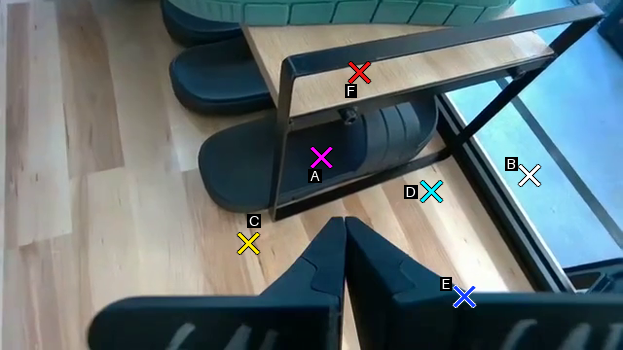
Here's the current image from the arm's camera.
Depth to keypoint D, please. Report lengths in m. 0.326
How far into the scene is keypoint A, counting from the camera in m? 0.294
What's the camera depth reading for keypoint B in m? 1.527
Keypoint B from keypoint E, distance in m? 1.794
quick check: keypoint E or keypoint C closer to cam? keypoint E
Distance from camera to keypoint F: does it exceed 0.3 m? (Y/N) N
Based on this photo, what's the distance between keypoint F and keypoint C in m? 0.170
